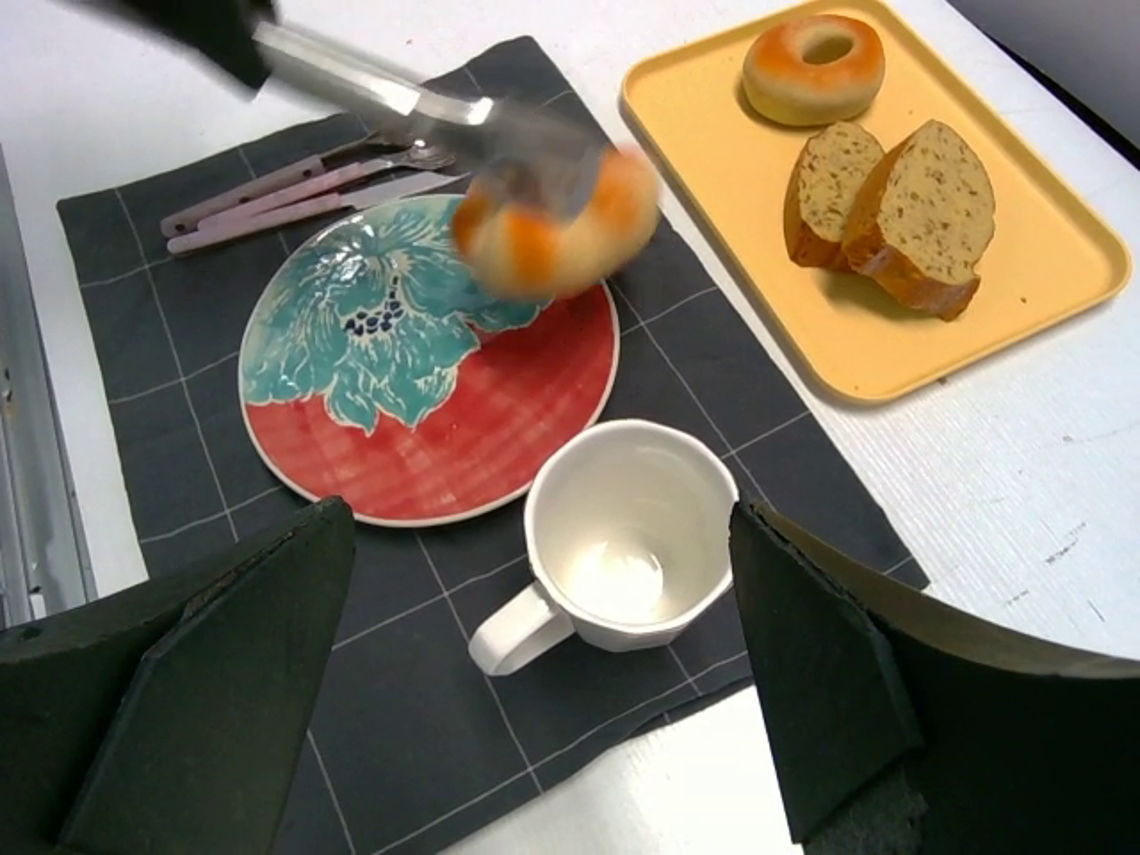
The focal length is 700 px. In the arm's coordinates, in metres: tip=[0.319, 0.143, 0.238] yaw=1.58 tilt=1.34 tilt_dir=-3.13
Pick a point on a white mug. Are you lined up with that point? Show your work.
White mug: at (631, 503)
Where the gripper would land, going straight down: (558, 635)
Offset right in the image ≈ 0.032 m
Offset up in the image ≈ 0.061 m
Image right, in the arm's axes = (cos(yaw), sin(yaw)) = (cos(1.58), sin(1.58)) = (-0.009, 1.000)
Image up, in the arm's axes = (-sin(yaw), cos(yaw)) = (-1.000, -0.009)
Move = offset right · image right + offset up · image up = 0.032 · (-0.009, 1.000) + 0.061 · (-1.000, -0.009) = (-0.061, 0.031) m
New position = tip + move = (0.319, 0.143) + (-0.061, 0.031) = (0.258, 0.174) m
Length of the move = √((-0.061)² + 0.031²) = 0.068 m
Lined up (within 0.02 m)? 0.068 ≥ 0.02, so no
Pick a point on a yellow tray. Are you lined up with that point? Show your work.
Yellow tray: at (1055, 259)
Where the gripper would land, going straight down: (558, 635)
Offset right in the image ≈ 0.307 m
Offset up in the image ≈ 0.244 m
Image right, in the arm's axes = (cos(yaw), sin(yaw)) = (cos(1.58), sin(1.58)) = (-0.009, 1.000)
Image up, in the arm's axes = (-sin(yaw), cos(yaw)) = (-1.000, -0.009)
Move = offset right · image right + offset up · image up = 0.307 · (-0.009, 1.000) + 0.244 · (-1.000, -0.009) = (-0.247, 0.305) m
New position = tip + move = (0.319, 0.143) + (-0.247, 0.305) = (0.072, 0.448) m
Length of the move = √((-0.247)² + 0.305²) = 0.392 m
Lined up (within 0.02 m)? 0.392 ≥ 0.02, so no
